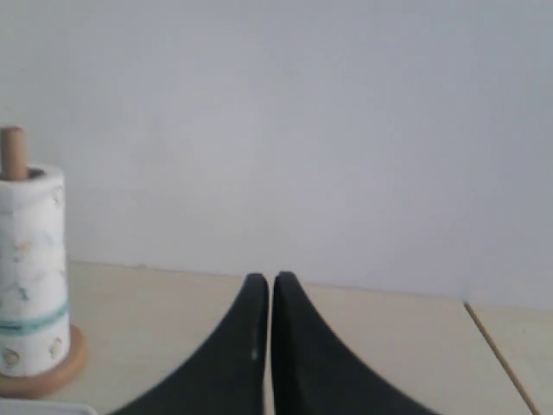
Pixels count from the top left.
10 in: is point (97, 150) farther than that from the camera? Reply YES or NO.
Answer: YES.
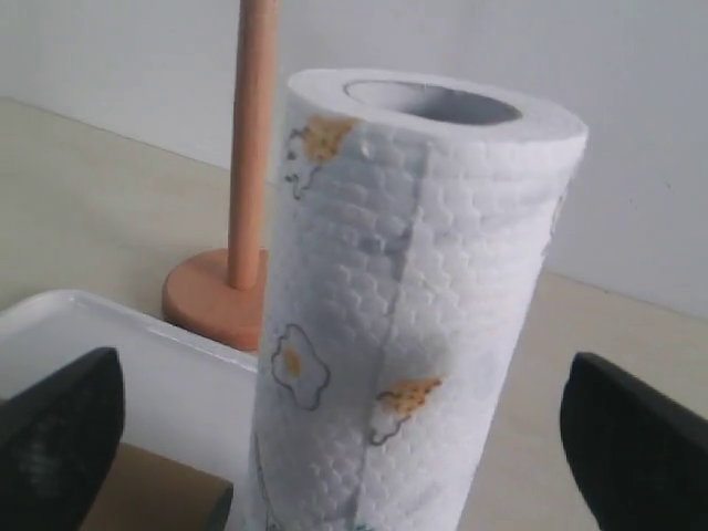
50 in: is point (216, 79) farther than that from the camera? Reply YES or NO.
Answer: NO.
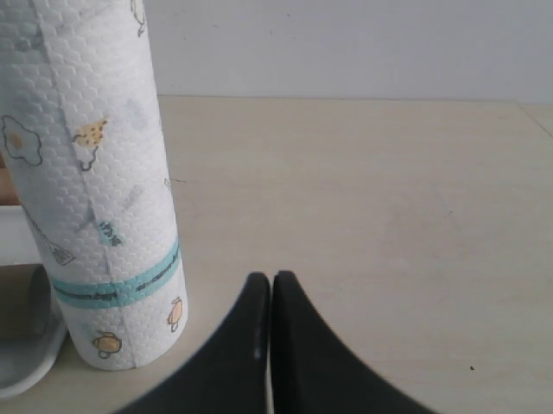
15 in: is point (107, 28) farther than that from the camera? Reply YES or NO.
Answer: NO.
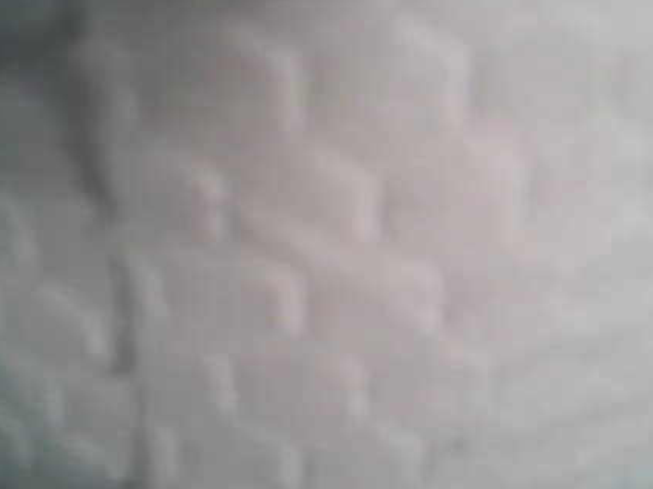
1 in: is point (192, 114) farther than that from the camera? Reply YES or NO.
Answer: YES.
